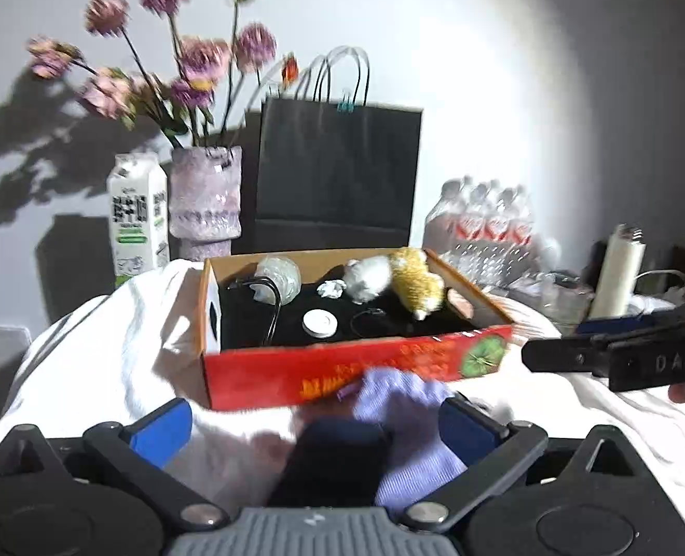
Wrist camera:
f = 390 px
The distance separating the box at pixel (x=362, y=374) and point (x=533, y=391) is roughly 205 mm.
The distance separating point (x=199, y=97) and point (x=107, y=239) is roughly 382 mm.
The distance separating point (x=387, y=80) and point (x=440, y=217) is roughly 279 mm.
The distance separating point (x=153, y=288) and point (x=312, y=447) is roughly 283 mm.
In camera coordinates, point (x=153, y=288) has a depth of 413 mm.
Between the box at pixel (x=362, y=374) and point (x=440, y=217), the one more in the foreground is the box at pixel (x=362, y=374).
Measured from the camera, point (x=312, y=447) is 241 mm away.
